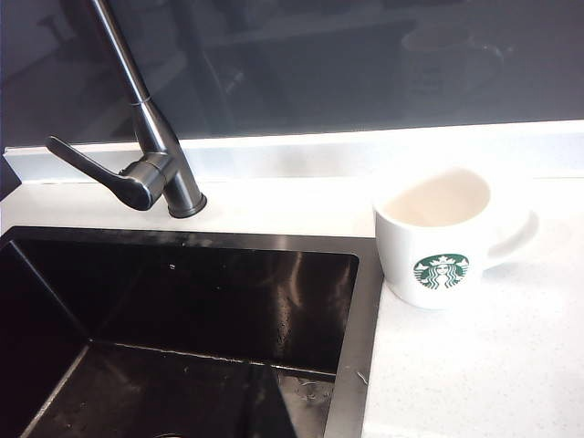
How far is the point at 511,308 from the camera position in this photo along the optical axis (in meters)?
0.321

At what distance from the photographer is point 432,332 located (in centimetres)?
31.9

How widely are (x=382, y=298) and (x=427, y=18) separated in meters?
0.260

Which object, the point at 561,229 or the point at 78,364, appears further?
the point at 78,364

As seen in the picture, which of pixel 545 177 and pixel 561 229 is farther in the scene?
pixel 545 177

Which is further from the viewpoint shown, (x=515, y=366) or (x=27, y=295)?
(x=27, y=295)

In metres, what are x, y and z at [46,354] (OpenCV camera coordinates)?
(-0.344, 0.188, 0.572)

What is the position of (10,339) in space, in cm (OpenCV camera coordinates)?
(-36.2, 15.4, 52.5)

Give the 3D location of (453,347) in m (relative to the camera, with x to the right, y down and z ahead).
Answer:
(0.115, 0.095, 0.307)

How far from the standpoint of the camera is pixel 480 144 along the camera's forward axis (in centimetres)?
43.2

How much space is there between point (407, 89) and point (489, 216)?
0.201m

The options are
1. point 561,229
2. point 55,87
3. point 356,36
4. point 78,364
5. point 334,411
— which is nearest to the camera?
point 334,411

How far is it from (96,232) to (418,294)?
39.2 cm

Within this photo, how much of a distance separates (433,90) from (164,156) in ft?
0.963

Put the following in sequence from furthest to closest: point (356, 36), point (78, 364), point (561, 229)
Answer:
point (78, 364), point (356, 36), point (561, 229)

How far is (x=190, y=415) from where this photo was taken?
52.0cm

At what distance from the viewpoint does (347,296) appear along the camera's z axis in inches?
16.87

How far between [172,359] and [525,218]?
0.481 meters

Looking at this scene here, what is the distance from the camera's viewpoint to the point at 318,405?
494mm

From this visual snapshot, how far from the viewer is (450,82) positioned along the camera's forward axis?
0.419 m

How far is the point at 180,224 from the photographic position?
497 millimetres

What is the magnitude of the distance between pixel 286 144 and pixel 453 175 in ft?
0.716

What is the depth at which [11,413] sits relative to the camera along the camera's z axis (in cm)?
52.3
